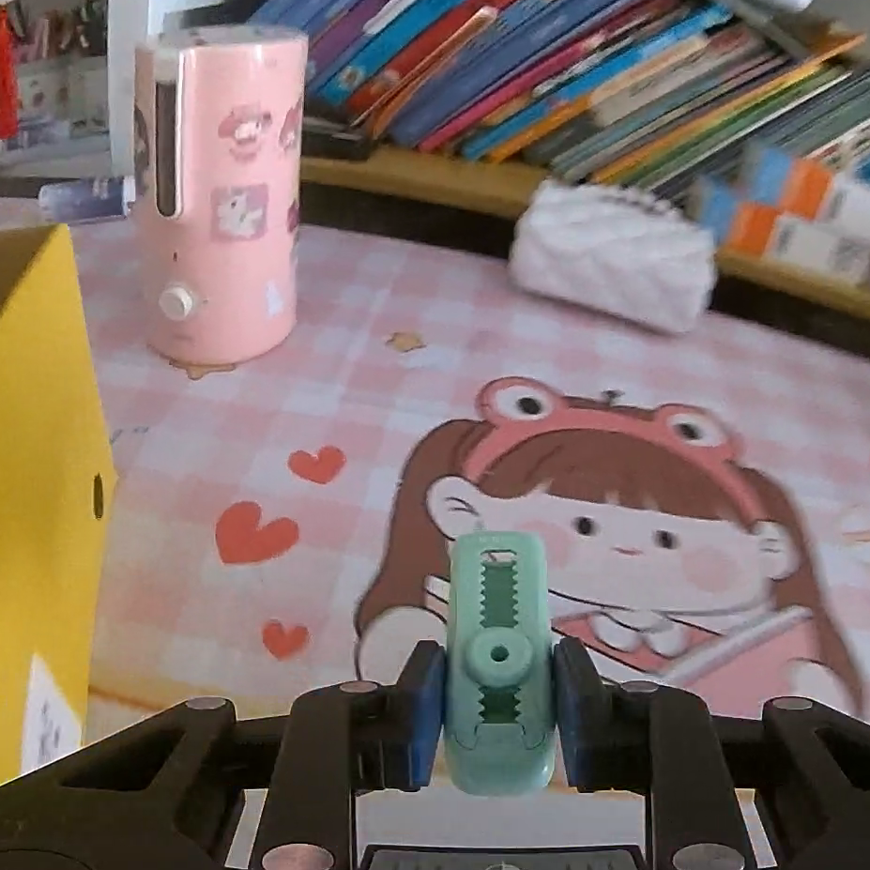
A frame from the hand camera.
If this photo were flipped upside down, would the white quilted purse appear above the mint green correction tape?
no
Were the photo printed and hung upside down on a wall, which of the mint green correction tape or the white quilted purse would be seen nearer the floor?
the white quilted purse
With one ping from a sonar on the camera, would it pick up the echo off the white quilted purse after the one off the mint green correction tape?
yes
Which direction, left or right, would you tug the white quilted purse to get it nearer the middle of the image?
left
